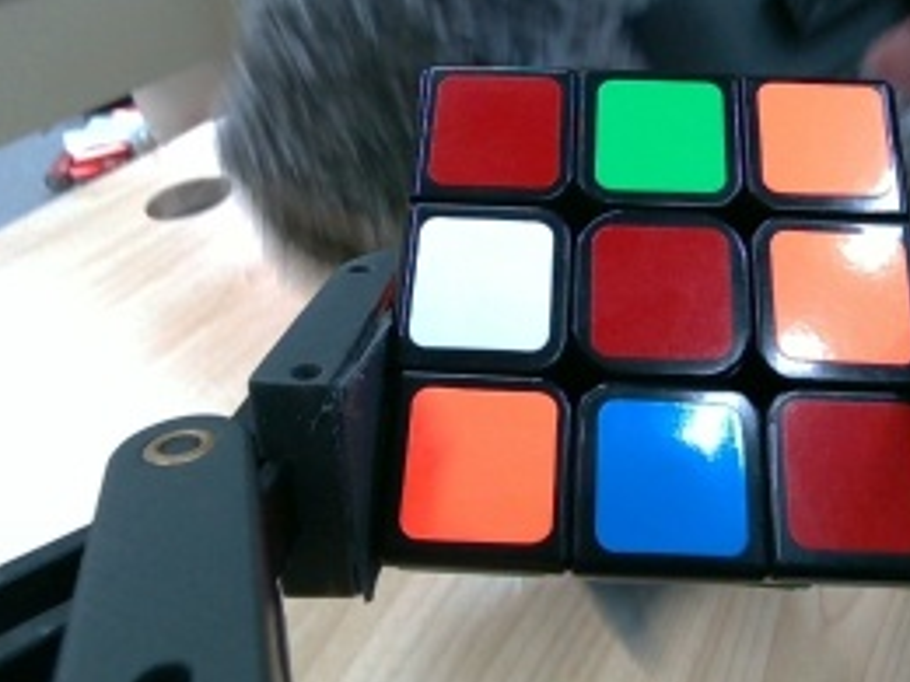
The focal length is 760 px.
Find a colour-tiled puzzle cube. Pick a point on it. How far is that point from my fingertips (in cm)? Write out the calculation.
Where the fingertips would meet: at (630, 303), depth ≈ 11.2 cm
Colour-tiled puzzle cube: at (670, 424), depth ≈ 8.3 cm
Ahead = object depth − fingertip depth = 8.3 − 11.2 = -2.9 cm
Right of the fingertips ≈ 0.2 cm
Down from the fingertips ≈ 1.3 cm
Distance = √(ahead² + right² + down²) = √((-2.9)² + 0.2² + 1.3²) = 3.2 cm
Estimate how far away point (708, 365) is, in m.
0.085
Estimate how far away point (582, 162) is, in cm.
9.1
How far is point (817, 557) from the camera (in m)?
0.077
